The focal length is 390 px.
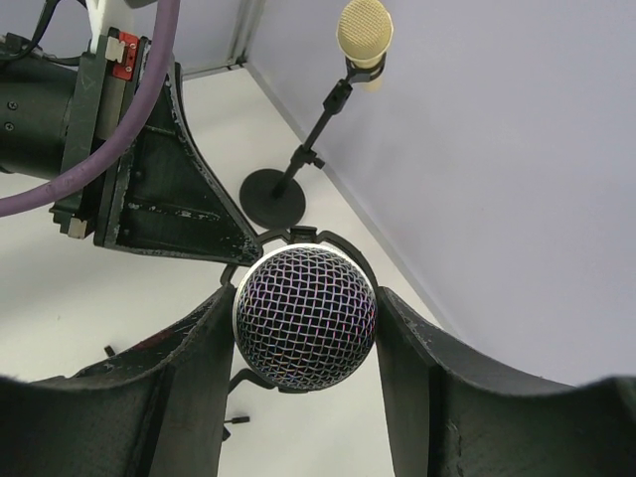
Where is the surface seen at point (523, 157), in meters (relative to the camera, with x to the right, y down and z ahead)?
(0.273, -0.112, 0.514)

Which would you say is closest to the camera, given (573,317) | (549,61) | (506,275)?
(549,61)

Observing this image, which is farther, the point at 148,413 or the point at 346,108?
the point at 346,108

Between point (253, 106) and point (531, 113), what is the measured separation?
47.6 cm

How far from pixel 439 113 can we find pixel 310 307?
1.730ft

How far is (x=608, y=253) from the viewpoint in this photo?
0.489 metres

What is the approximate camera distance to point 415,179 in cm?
65.1

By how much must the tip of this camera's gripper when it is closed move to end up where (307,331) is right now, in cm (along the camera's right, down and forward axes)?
(0.0, 0.8, -2.6)

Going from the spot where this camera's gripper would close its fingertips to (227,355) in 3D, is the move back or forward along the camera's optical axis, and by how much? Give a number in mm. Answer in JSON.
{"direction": "back", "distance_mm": 30}

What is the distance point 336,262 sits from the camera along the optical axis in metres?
0.132

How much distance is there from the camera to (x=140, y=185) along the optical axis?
19.6 centimetres

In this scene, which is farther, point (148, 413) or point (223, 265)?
point (223, 265)

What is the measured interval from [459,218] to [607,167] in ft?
0.694

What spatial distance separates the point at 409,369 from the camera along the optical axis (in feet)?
0.311

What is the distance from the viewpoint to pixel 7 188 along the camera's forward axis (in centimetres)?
50.3

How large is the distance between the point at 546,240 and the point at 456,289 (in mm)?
185

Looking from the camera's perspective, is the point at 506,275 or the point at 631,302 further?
the point at 506,275

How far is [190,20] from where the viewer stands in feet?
2.219

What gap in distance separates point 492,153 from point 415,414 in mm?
529

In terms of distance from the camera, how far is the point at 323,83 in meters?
0.699

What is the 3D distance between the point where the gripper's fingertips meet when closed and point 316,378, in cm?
3.3

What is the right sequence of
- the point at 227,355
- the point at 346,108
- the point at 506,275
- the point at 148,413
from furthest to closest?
1. the point at 346,108
2. the point at 506,275
3. the point at 227,355
4. the point at 148,413

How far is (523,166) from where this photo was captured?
0.519 m

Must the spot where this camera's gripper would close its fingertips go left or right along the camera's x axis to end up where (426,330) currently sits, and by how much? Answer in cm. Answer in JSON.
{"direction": "right", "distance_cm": 3.2}

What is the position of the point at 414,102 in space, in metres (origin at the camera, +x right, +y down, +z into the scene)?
(0.148, -0.213, 0.593)

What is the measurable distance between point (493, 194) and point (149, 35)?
61.3 centimetres

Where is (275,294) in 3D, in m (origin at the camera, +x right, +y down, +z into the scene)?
(-0.014, 0.017, 0.125)
